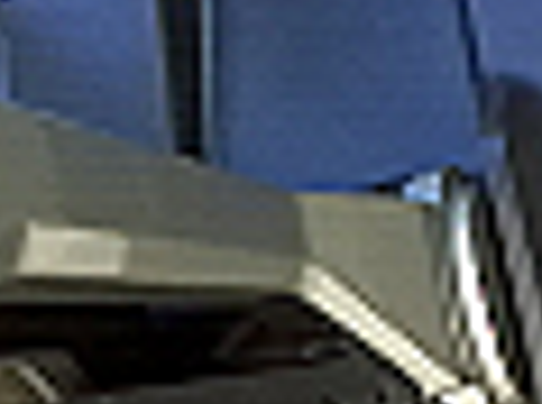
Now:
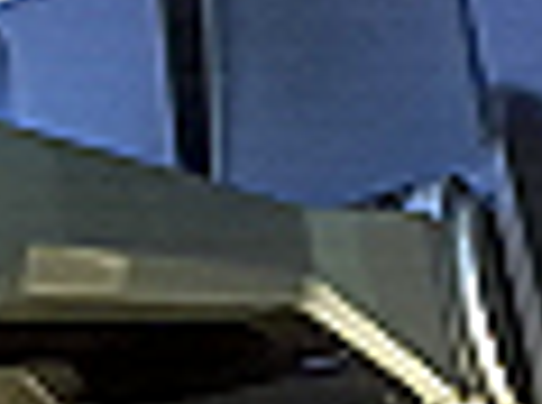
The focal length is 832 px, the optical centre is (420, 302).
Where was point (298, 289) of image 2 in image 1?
[296, 273]
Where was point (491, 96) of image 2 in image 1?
[490, 87]
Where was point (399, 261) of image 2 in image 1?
[397, 249]
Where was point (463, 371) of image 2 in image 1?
[463, 363]
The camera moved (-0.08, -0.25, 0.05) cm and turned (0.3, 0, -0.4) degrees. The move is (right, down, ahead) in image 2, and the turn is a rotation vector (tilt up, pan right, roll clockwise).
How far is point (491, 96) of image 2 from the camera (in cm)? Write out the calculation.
Match in image 1: (490, 87)
Lens distortion: small
With the camera's turn undone = (490, 87) rotated by (-0.3, 0, 0.4) degrees = (491, 92)
Parallax in y = 92 - 96 = -4 px, too small to triangulate
Estimated depth ≈ 40.5 cm
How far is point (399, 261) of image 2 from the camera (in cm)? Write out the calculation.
Match in image 1: (397, 249)
Lens distortion: small
With the camera's turn undone = (397, 249) rotated by (-0.3, 0, 0.4) degrees = (397, 253)
Parallax in y = 253 - 261 = -8 px, too small to triangulate
Estimated depth ≈ 28.8 cm
